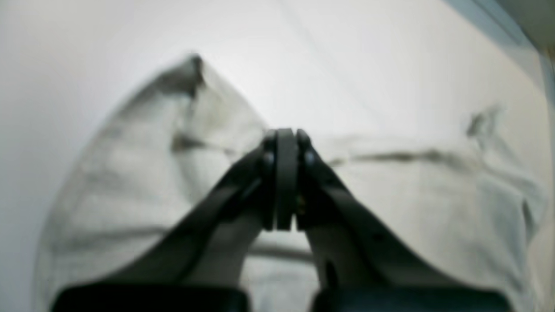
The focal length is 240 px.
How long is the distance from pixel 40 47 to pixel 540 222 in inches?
27.75

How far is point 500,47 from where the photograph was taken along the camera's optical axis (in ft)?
1.495

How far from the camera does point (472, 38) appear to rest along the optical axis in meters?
0.418

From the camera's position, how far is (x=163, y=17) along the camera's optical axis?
0.218 m

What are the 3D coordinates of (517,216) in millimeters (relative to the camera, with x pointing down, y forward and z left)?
(99, 377, -387)

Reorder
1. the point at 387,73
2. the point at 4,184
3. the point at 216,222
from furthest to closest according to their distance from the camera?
the point at 387,73 → the point at 4,184 → the point at 216,222

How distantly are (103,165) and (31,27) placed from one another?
0.116m

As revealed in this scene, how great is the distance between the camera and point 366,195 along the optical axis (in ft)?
0.866

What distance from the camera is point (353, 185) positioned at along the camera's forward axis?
10.24 inches

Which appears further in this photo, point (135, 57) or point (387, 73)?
point (387, 73)

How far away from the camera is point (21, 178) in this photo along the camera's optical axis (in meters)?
0.162

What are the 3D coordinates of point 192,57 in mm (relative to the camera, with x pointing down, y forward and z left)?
(-89, 221, 77)

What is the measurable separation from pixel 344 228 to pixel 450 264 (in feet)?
1.063

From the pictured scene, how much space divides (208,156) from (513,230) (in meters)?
0.473

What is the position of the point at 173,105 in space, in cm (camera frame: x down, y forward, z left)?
(-4.3, 20.7, 8.8)

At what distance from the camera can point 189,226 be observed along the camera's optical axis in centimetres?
6.5

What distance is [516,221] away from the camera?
37.5 cm

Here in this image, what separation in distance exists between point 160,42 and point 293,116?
137mm

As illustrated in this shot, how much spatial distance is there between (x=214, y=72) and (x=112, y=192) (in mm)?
131

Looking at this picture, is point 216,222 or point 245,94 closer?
point 216,222

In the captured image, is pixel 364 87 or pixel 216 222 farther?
pixel 364 87

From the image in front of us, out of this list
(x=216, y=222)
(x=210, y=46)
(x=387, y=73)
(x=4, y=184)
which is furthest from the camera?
(x=387, y=73)

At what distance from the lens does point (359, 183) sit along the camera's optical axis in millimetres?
264
